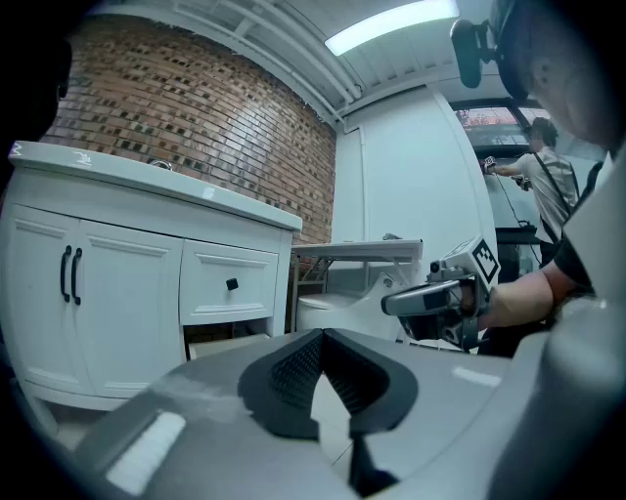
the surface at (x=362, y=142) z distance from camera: 51.5 inches
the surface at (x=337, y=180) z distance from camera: 57.5 inches
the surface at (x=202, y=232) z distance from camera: 13.2 inches
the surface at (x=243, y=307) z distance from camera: 16.3 inches
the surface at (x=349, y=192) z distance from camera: 53.2 inches
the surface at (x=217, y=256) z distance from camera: 14.2 inches
